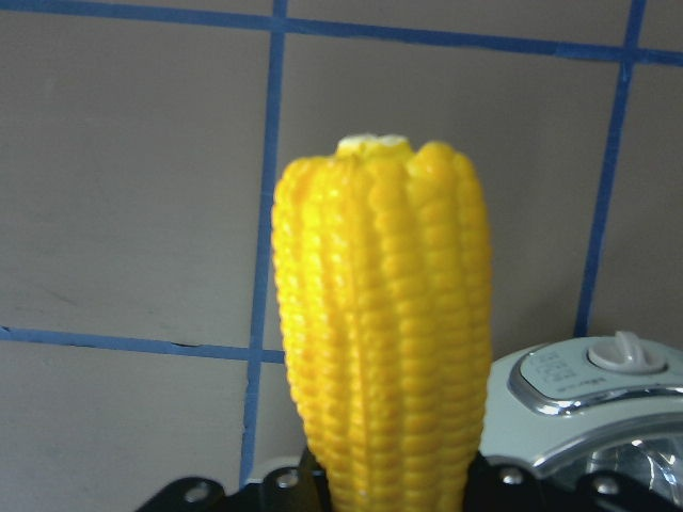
Estimate the camera's range to point [49, 318]. A rough figure will do.
Looking through the camera, point [49, 318] is about 15 inches away.

quick check: point [407, 118] or point [466, 355] closer to cam?
Depth-wise, of point [407, 118] and point [466, 355], the nearer is point [466, 355].

Distance, point [466, 355] to point [49, 318]? A rough figure will do.
distance from point [466, 355] to point [49, 318] is roughly 14 inches

Report the depth value at point [545, 300]. A rough figure will do.
Looking through the camera, point [545, 300] is about 14 inches away.

How far back from the lens is point [243, 97]? A rough figure will do.
Looking through the camera, point [243, 97] is about 14 inches away.

